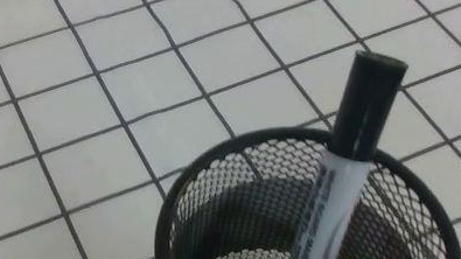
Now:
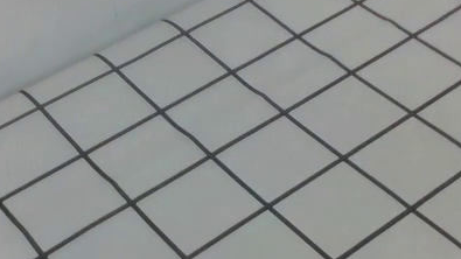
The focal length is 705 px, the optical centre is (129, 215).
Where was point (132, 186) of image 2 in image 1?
[253, 9]
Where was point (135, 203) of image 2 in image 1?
[253, 22]
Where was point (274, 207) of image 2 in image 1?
[364, 42]
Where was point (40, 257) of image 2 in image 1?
[172, 48]
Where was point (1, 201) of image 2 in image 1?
[149, 4]
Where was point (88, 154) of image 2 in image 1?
out of view
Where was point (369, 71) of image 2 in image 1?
out of view
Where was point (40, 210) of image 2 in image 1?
[177, 15]
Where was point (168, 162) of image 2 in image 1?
out of view
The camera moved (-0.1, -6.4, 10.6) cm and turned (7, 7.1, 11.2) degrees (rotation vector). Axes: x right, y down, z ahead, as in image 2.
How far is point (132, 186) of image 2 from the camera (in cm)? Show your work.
In image 1: (253, 9)
Lens distortion: small
Without the rotation = (253, 9) rotated by (-7, -7.1, -11.2) degrees = (130, 90)
Shift in y = 90 − 186 = -96 px
Pixels from centre = 90 − 215 = -125 px
Depth = (focal length × move down − pixels from centre × move ahead) / shift = (705 × (-6.4) − (-125) × 10.6) / (-96) = (-4512 − (-1325)) / (-96) = -3187 / (-96) = 33.2 cm
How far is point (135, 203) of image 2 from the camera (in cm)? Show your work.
In image 1: (253, 22)
Lens distortion: small
Without the rotation = (253, 22) rotated by (-7, -7.1, -11.2) degrees = (133, 102)
Shift in y = 102 − 203 = -101 px
Pixels from centre = 102 − 215 = -113 px
Depth = (focal length × move down − pixels from centre × move ahead) / shift = (705 × (-6.4) − (-113) × 10.6) / (-101) = (-4512 − (-1197.8)) / (-101) = -3314.2 / (-101) = 32.8 cm
